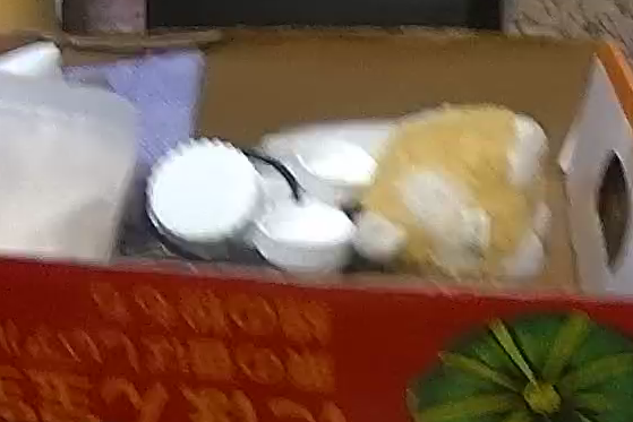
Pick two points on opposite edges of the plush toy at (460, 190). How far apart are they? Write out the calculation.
Physical span ≈ 5.6 cm
Endpoints: (373, 182), (545, 198)
Span in pixels = sqrt((545 - 373)^2 + (198 - 182)^2) = 173 px
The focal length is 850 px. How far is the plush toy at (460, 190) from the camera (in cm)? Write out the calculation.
Distance from the camera = focal length * physical span / span in pixels = 850 * 5.6 / 173 = 27.5 cm
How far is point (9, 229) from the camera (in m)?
0.234
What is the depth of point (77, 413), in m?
0.217
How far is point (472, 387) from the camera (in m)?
0.195
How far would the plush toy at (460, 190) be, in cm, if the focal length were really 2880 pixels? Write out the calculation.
Distance from the camera = focal length * physical span / span in pixels = 2880 * 5.6 / 173 = 93.2 cm
